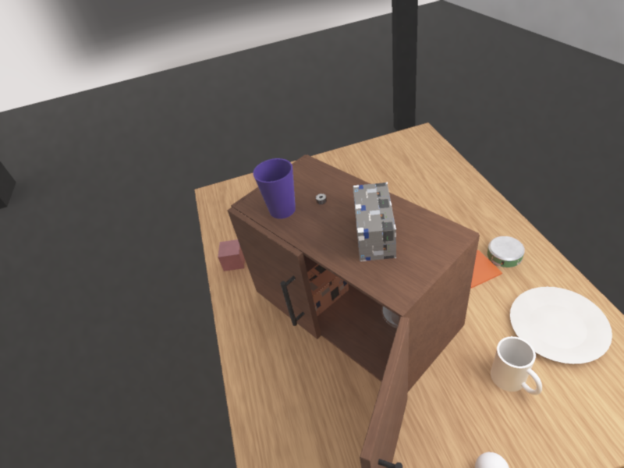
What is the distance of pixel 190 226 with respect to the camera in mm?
2814

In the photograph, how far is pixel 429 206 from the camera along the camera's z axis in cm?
131.7

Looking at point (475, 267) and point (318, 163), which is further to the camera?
point (475, 267)

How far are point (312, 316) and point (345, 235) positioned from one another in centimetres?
22.2

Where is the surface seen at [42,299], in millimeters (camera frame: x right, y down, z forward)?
(-1546, 374, 2536)

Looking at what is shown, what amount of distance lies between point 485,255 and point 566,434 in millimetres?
458

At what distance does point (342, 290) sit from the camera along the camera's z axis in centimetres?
110.5

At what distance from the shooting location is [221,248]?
1.226 metres

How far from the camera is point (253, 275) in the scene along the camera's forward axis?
43.61 inches

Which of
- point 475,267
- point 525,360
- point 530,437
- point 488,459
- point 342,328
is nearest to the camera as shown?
point 488,459

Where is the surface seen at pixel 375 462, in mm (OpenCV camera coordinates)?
(88, 316, 613)

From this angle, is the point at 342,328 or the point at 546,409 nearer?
the point at 546,409

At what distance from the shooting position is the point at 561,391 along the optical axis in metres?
0.879

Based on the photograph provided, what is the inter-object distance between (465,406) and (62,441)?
180.4cm

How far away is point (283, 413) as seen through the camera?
36.43 inches

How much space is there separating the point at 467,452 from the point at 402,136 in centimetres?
108.7

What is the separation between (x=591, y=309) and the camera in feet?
3.225
